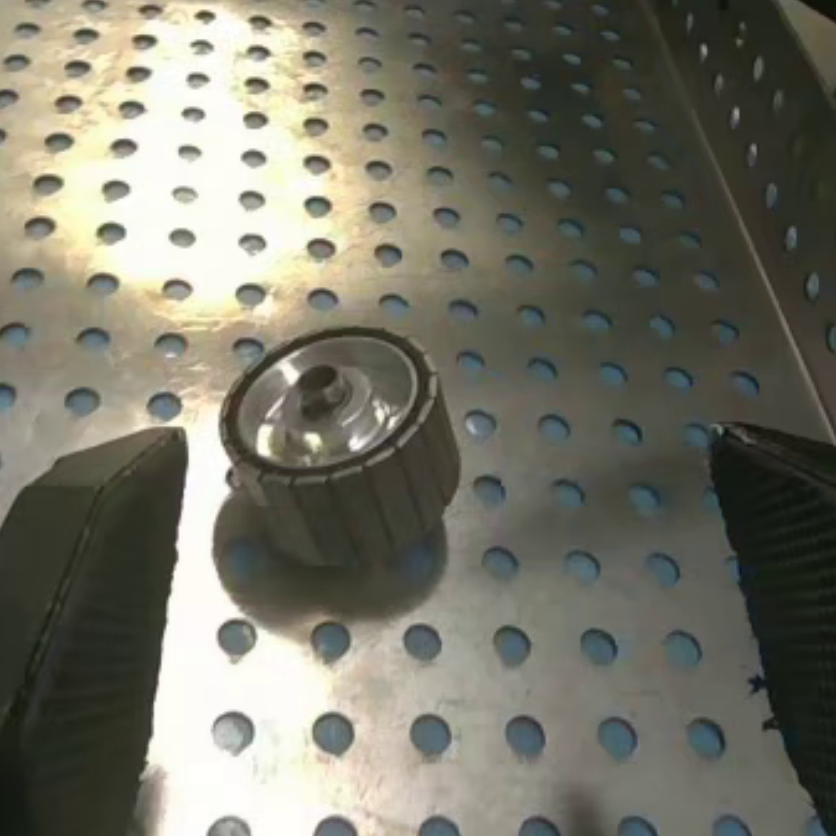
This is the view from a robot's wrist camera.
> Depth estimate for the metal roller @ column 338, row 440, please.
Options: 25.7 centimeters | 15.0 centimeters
15.0 centimeters
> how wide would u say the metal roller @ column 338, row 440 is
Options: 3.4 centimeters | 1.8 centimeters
3.4 centimeters
